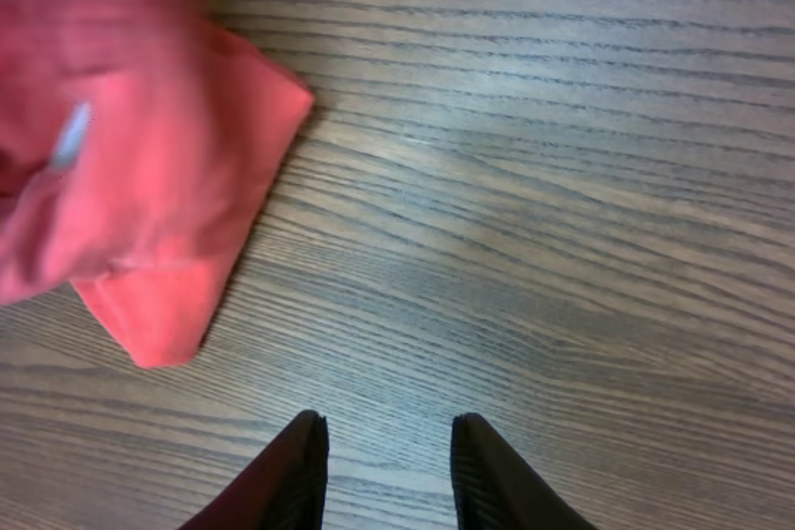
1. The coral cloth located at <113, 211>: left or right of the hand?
Left.
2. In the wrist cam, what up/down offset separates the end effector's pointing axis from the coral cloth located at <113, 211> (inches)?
Up by 0.5 inches.
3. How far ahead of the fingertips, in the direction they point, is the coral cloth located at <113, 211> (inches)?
4.0 inches.
